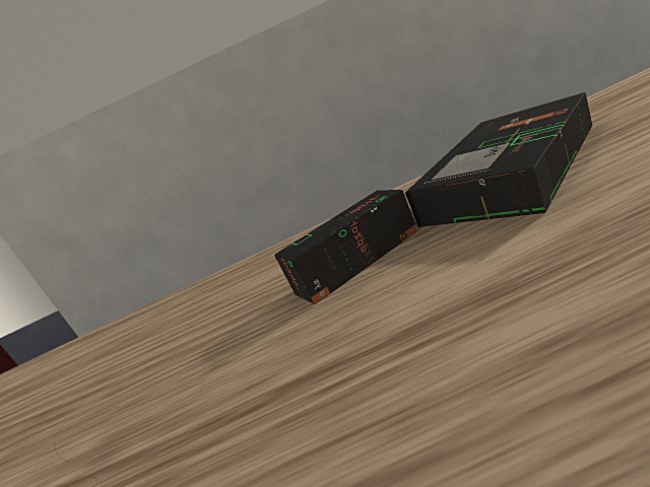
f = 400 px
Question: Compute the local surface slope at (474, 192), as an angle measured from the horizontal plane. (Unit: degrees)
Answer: About 90 degrees

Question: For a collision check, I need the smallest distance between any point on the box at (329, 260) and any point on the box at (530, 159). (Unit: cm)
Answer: About 0.5 cm

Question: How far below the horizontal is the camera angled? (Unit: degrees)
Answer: About 18 degrees

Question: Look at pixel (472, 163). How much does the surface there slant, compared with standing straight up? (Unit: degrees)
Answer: About 90 degrees

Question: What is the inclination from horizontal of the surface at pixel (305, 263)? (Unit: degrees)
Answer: About 90 degrees

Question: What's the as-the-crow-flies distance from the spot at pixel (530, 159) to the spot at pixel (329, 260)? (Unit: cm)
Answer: About 14.9 cm

